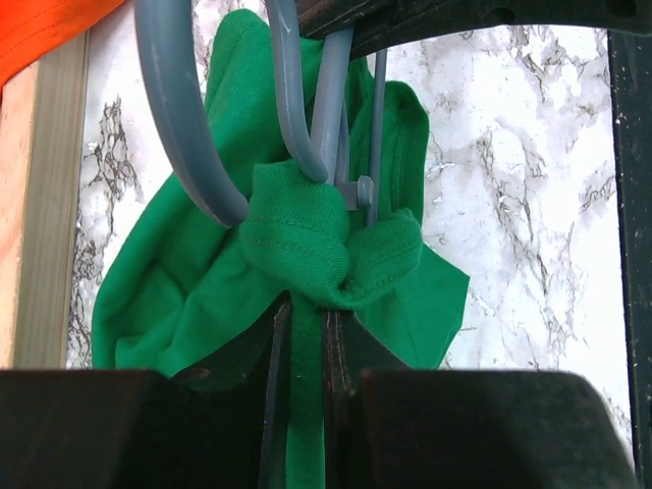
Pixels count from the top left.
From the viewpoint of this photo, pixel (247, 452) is 6.1 centimetres away.
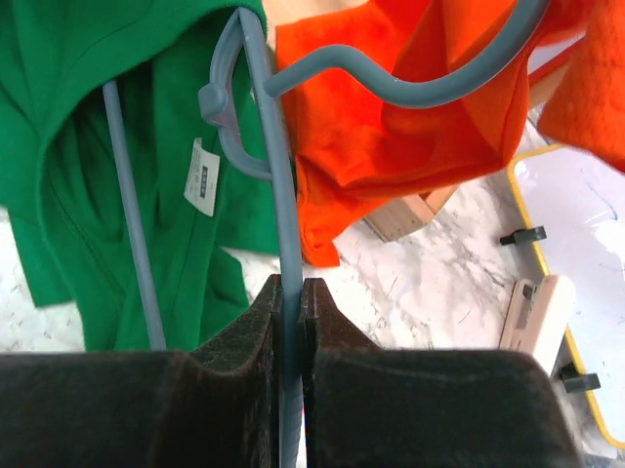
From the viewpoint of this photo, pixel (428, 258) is 35.5 centimetres away.
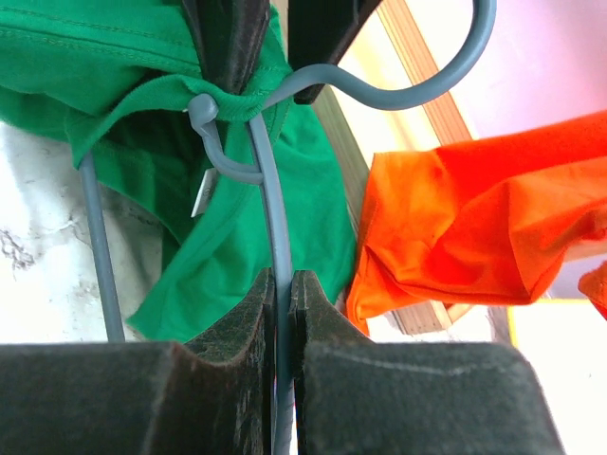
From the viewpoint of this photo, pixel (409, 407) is 3.1 centimetres away.
